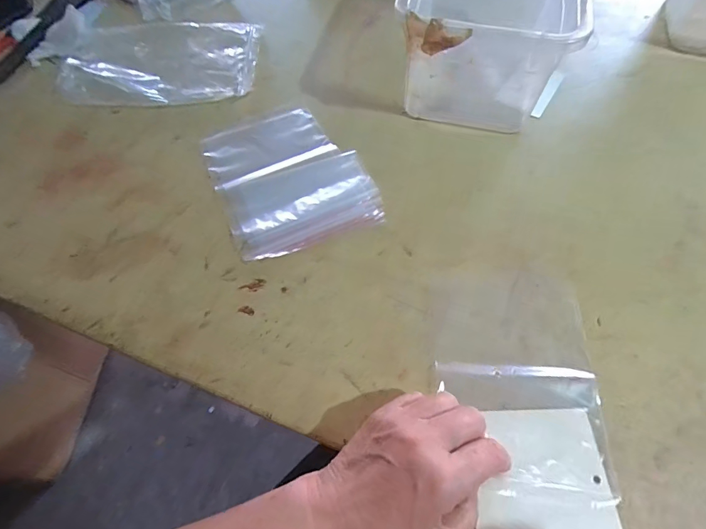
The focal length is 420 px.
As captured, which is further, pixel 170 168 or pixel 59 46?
pixel 59 46

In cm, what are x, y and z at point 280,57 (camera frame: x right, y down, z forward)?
(-10.0, -28.4, 57.0)

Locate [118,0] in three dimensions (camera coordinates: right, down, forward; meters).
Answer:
(-0.369, -0.414, 0.652)

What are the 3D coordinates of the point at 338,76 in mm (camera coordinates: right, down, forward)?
(-19, -247, 547)

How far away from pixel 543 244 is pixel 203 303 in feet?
1.08

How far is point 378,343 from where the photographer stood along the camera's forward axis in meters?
0.36

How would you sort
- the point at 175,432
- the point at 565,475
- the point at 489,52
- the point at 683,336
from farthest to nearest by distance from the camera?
the point at 175,432 → the point at 489,52 → the point at 683,336 → the point at 565,475

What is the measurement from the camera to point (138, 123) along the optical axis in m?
0.52

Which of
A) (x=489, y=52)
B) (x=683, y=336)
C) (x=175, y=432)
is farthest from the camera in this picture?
(x=175, y=432)

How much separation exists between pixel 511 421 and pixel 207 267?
30.0 centimetres

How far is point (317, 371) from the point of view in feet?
1.13

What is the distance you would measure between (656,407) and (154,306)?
433 millimetres

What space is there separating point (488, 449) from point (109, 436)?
1.05 meters

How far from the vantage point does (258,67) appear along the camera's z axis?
55.2 cm

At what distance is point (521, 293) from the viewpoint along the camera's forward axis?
37.9cm

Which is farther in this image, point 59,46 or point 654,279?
point 59,46

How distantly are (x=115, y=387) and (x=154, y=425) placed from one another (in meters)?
0.16

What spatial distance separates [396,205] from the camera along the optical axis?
0.43 metres

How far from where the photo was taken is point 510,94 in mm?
506

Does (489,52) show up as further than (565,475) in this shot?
Yes

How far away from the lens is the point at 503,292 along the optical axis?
0.38 metres

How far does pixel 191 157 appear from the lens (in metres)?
0.47

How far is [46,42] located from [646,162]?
0.81 meters
